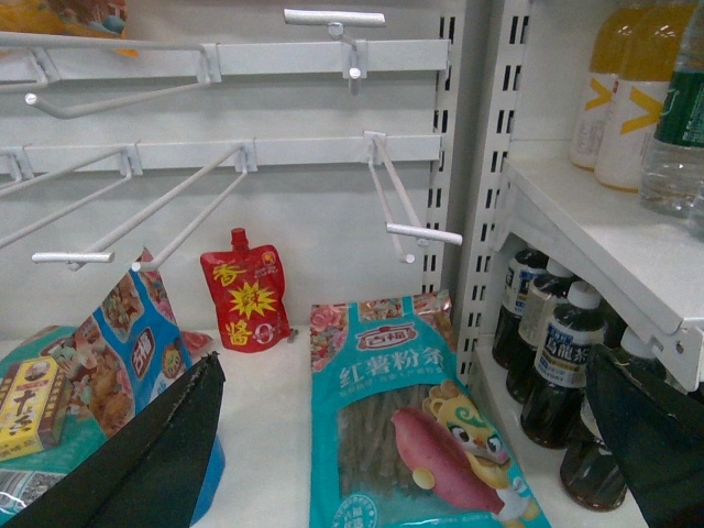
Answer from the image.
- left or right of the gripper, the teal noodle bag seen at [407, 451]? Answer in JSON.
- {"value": "right"}
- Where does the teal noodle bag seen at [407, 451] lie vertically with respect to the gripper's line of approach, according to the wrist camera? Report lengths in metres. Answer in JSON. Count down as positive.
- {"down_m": 0.278}
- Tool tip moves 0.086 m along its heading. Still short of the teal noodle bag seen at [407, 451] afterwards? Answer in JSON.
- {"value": true}
